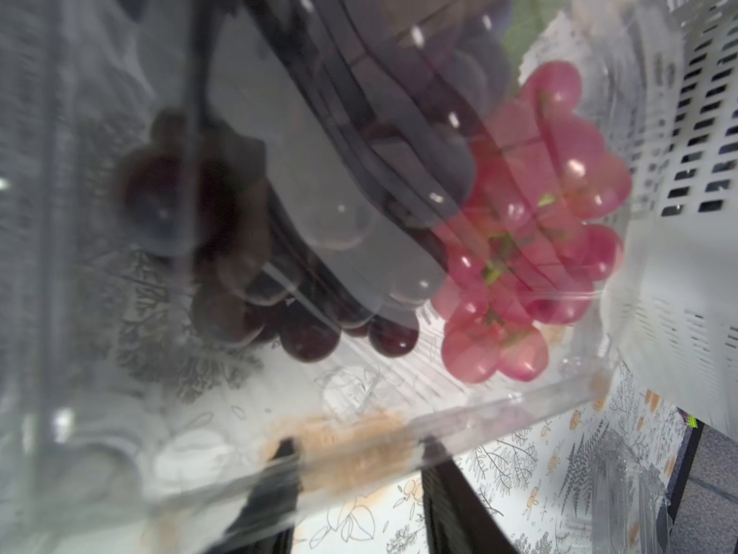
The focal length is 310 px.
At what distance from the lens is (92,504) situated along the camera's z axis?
0.089 meters

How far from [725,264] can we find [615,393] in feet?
0.909

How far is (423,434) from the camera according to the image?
0.564ft

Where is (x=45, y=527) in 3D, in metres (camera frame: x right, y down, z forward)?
(-0.091, 0.066, 0.084)

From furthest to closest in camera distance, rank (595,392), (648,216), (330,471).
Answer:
(595,392)
(648,216)
(330,471)

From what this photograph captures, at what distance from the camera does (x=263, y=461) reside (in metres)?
0.120

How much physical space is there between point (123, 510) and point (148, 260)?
0.242ft

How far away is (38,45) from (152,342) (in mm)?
74

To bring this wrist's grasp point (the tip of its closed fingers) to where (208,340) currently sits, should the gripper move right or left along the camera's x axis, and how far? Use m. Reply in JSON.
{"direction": "left", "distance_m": 0.049}

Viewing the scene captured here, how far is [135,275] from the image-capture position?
8.7 centimetres

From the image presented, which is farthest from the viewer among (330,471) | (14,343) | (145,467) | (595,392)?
(595,392)

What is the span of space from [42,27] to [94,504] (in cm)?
12.0

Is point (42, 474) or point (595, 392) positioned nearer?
point (42, 474)

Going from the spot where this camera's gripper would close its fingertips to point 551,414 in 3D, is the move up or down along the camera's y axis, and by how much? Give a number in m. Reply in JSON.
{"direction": "down", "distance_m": 0.057}

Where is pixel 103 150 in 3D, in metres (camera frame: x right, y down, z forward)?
(-0.071, -0.031, 0.079)

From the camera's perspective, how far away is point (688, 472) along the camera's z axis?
0.635 meters

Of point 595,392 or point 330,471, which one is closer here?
point 330,471

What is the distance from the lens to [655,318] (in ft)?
0.639

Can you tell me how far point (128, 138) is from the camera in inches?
3.20

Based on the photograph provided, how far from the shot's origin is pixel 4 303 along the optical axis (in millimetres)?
73

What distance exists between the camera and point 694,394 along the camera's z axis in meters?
0.259

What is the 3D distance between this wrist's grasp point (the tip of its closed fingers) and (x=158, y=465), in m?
0.065

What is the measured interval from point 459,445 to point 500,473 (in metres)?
0.065

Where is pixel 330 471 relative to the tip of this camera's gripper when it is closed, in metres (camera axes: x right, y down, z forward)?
(-0.014, 0.031, 0.043)

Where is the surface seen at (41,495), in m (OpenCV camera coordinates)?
(-0.091, 0.056, 0.082)

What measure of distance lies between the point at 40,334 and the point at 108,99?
0.198ft
